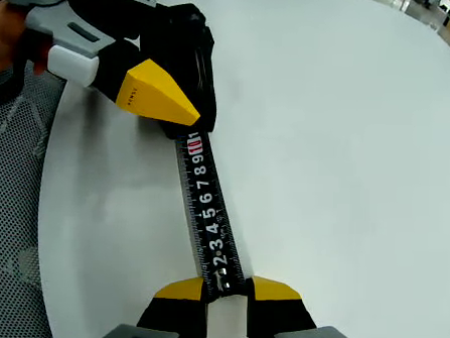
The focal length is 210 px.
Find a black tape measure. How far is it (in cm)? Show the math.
Location: (208, 222)
Edges: (188, 221), (225, 211)
Apparent span = √((225 - 188)² + (221 - 211)²) = 38 px
True span ≈ 2.2 cm
Distance = focal length · true span / apparent span = 210 · 2.2 / 38 = 12.2 cm
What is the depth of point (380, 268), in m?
0.122
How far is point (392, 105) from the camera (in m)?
0.185
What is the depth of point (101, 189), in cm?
14.7
